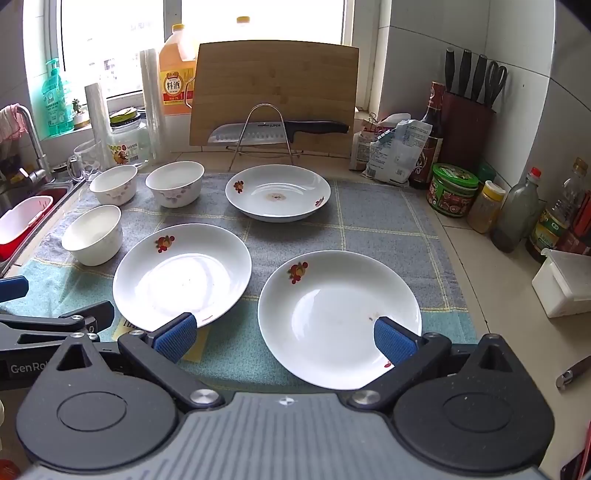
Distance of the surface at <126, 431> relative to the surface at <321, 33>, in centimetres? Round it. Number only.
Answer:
85
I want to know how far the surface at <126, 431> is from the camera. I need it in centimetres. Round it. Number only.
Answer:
4
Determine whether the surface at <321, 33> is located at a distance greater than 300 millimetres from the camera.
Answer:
Yes.
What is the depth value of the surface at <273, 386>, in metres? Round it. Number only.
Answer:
0.25
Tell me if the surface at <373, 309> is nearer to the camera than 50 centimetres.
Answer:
Yes.
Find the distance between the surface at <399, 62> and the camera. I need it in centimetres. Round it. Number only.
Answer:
48
